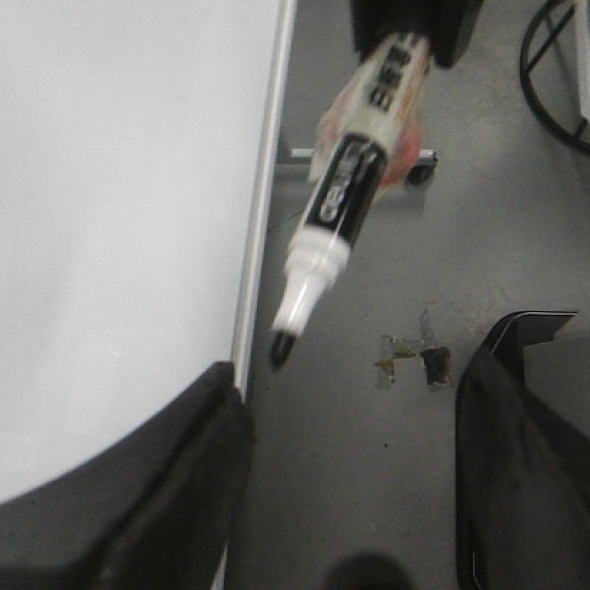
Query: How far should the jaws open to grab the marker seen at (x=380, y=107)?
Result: 1.3 cm
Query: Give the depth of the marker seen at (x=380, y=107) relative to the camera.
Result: 15.6 cm
